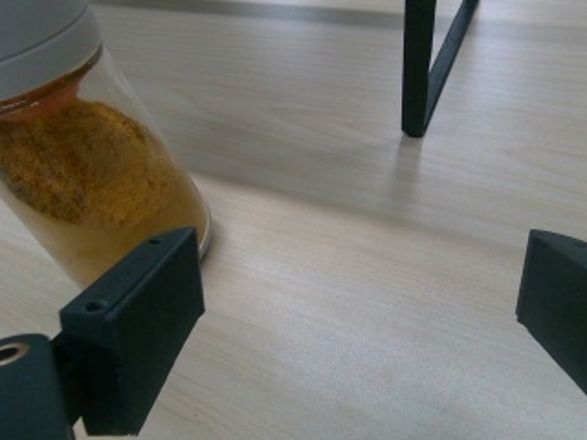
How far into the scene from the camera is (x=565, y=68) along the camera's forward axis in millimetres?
225

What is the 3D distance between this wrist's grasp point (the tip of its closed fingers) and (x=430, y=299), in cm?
5.7

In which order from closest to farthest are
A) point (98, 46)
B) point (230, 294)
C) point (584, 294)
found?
point (584, 294) < point (98, 46) < point (230, 294)

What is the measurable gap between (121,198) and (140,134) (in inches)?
0.86

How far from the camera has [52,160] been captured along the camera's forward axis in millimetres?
117

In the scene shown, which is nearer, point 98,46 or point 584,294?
point 584,294

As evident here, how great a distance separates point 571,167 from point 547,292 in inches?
5.01

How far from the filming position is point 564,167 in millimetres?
178

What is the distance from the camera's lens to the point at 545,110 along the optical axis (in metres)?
0.20

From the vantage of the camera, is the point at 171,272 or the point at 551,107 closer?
the point at 171,272

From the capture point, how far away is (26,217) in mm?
131

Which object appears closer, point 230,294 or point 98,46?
point 98,46

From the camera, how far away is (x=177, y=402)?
0.14m

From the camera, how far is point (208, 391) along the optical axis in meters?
0.14

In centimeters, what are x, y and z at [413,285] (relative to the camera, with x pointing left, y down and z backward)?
(-4.8, 2.6, -15.5)

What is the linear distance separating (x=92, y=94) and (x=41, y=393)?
0.09 metres

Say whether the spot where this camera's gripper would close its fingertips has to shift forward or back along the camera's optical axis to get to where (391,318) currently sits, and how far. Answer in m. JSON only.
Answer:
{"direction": "forward", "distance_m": 0.036}

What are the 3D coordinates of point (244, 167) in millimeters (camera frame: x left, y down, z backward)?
(26, -28, -218)

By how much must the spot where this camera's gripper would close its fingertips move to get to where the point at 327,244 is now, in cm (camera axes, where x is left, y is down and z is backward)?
(0.2, 0.4, -6.4)

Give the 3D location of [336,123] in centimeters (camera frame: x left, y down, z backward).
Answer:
(-2.5, -5.6, -22.9)

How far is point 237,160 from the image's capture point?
22.3 centimetres

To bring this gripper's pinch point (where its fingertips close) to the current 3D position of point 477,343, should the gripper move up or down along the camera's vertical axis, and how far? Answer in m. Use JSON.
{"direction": "down", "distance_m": 0.037}

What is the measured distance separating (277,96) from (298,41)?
0.07 meters

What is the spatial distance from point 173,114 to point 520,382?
0.787ft

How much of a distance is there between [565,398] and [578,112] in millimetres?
153

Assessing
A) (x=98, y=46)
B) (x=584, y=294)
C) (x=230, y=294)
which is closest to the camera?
(x=584, y=294)

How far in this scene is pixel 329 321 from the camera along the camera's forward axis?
0.497ft
